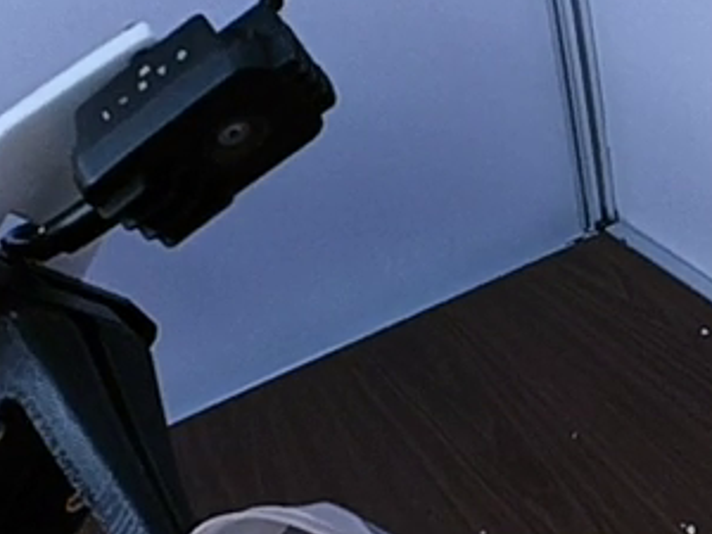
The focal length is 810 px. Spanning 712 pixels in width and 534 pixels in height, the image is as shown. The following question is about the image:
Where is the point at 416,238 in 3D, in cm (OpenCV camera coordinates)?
(6.0, -2.8, 80.4)

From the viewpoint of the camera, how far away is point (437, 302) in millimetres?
779

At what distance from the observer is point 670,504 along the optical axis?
1.628 ft

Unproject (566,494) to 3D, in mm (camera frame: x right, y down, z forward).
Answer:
(144, 159, 533)

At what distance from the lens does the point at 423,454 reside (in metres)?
0.61

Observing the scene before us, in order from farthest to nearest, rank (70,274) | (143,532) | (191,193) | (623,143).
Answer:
(623,143), (70,274), (191,193), (143,532)

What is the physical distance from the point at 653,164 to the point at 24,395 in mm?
702

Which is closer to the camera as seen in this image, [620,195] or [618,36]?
[618,36]

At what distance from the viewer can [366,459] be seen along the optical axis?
0.62 metres

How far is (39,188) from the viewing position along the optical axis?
17.6 centimetres

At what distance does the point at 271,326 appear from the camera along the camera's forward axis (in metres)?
0.78

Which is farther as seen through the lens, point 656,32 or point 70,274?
point 656,32

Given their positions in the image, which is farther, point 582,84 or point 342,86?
point 582,84

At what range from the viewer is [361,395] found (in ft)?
2.27

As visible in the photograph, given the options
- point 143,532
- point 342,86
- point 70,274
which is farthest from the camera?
point 342,86

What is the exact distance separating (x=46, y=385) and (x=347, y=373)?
58.2 centimetres

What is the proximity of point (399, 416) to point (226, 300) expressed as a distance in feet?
0.69

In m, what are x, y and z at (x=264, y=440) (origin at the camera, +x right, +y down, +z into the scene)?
(-0.080, 0.146, 0.677)

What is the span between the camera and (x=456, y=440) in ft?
2.01

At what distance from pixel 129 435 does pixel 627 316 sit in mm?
594

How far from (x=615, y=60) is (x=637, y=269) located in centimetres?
20.5

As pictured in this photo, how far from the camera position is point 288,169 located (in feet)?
2.40

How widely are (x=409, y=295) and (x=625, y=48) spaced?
0.33m
